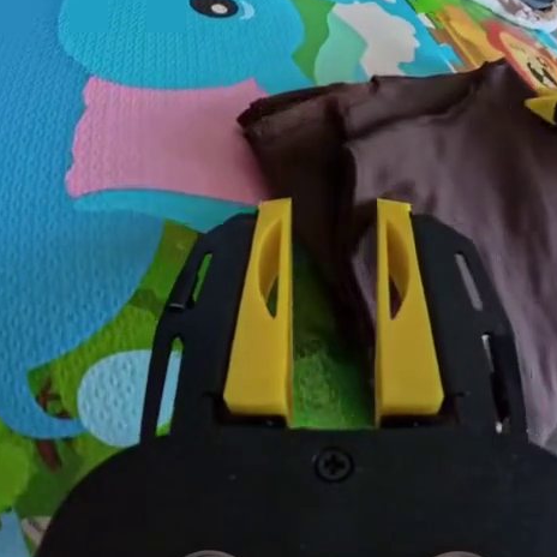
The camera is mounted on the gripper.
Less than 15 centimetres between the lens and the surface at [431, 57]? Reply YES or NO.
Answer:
NO
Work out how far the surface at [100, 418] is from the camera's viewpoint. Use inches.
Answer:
The camera is 7.1 inches from the surface at [100, 418].
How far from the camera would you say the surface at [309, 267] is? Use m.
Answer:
Roughly 0.236 metres.
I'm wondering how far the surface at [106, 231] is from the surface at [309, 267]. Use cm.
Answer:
approx 13.8 centimetres
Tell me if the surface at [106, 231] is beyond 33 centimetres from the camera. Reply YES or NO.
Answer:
NO
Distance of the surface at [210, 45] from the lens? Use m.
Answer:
I'd say 0.273 metres.
